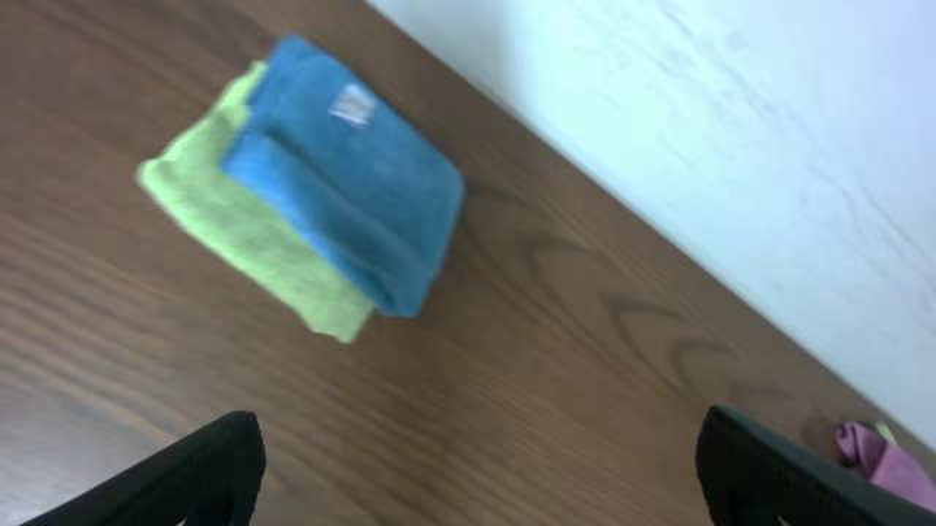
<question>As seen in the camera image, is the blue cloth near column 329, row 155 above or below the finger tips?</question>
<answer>above</answer>
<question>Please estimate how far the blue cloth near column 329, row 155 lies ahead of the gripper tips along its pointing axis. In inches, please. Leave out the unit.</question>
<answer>8.6</answer>
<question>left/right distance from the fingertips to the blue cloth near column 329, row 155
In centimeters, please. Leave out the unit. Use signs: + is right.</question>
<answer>-8.7</answer>
